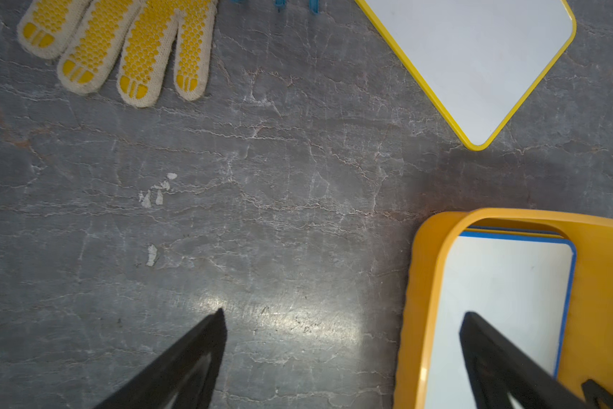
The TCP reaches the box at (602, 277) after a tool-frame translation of 0.28 m right, 0.10 m down and 0.12 m forward.
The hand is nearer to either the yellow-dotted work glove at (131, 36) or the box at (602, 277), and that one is the yellow-dotted work glove.
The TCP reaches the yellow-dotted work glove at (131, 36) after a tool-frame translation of 0.16 m left, 0.10 m up and 0.16 m forward.
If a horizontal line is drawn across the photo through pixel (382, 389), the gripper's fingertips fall above it.
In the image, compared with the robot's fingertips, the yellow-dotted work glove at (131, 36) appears higher.
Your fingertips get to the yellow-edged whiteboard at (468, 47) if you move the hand 0.15 m right, 0.10 m up and 0.25 m forward.
